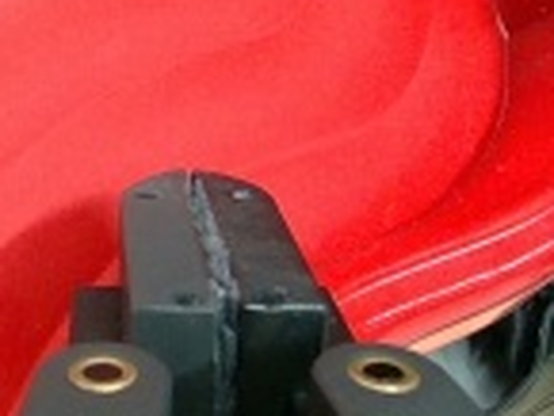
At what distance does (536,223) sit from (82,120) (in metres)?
0.074

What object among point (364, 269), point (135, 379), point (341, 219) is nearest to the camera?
point (135, 379)

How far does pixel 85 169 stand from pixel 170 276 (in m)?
0.043

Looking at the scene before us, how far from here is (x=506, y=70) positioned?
17.9 cm

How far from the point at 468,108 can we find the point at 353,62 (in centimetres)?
2.5

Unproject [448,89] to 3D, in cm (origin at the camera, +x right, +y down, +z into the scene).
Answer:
(3.1, -2.2, 16.8)

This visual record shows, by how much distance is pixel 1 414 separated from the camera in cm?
10.4

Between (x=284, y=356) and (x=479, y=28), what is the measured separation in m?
0.116

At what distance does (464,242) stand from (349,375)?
6.4 centimetres

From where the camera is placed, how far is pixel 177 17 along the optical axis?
14.2 cm

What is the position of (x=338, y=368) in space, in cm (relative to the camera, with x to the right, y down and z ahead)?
(0.5, 1.5, 7.8)

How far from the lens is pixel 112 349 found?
0.249ft

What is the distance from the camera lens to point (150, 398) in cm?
6.9

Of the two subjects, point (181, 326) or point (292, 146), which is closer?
point (181, 326)

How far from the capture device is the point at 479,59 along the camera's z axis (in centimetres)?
17.6

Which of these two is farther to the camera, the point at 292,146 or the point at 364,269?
the point at 292,146

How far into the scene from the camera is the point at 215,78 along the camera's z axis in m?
0.143

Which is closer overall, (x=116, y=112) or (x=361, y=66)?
(x=116, y=112)

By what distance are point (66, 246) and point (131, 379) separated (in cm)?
4.5

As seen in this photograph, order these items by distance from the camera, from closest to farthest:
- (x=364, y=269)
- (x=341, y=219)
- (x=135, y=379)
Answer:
1. (x=135, y=379)
2. (x=364, y=269)
3. (x=341, y=219)

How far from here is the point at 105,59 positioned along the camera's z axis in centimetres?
13.2

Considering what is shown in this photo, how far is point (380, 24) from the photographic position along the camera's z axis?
165mm

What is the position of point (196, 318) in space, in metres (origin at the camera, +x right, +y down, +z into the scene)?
(-0.008, 0.011, 0.079)
